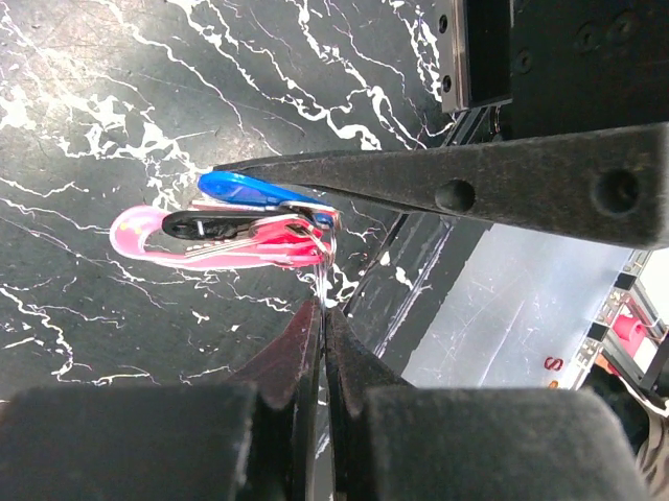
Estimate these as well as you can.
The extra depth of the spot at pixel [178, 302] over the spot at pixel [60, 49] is 78 mm.
